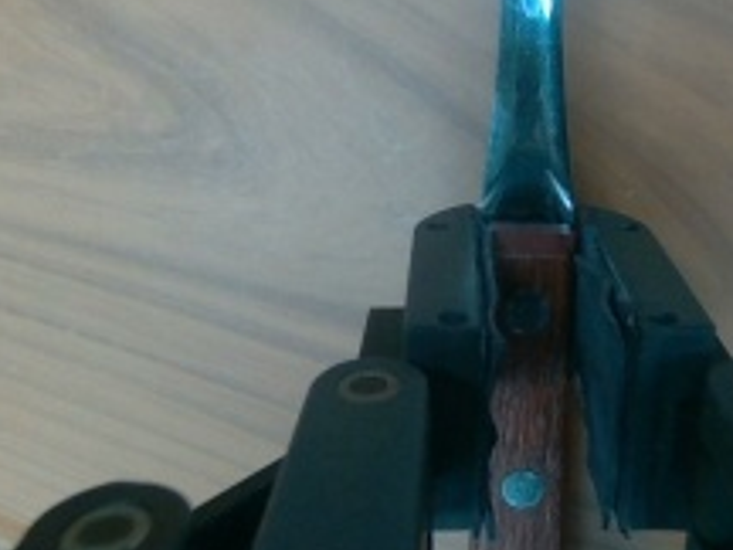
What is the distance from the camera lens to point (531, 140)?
0.292ft

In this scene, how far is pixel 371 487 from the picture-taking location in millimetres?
60

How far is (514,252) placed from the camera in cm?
9.1

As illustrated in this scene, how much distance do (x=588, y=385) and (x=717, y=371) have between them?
20mm

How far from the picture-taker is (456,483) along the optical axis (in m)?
0.079

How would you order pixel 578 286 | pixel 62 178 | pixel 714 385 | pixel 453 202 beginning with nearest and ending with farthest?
1. pixel 714 385
2. pixel 578 286
3. pixel 453 202
4. pixel 62 178

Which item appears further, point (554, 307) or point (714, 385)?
point (554, 307)

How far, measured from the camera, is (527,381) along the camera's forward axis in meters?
0.094

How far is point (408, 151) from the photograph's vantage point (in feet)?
0.384

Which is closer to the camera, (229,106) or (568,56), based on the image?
(568,56)

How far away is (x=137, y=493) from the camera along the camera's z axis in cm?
6.5

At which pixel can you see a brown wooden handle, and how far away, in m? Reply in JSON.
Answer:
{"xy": [524, 443], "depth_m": 0.096}

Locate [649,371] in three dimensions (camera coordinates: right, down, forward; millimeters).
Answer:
(29, 10, 72)

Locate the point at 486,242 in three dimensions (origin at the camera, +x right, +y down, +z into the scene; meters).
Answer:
(0.015, -0.004, 0.090)

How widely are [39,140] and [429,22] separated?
75mm

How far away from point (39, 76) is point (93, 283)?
0.039 metres

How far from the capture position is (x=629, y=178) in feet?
0.343

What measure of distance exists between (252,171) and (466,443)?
0.067 meters
